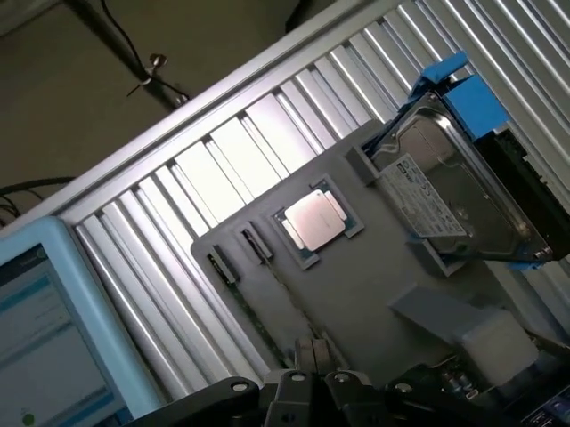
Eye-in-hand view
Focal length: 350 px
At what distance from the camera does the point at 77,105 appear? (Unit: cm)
~126.0 cm
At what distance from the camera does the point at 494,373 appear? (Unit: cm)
~16.7 cm
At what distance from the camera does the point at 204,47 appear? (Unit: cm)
~124.7 cm
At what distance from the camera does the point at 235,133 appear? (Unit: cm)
~32.5 cm
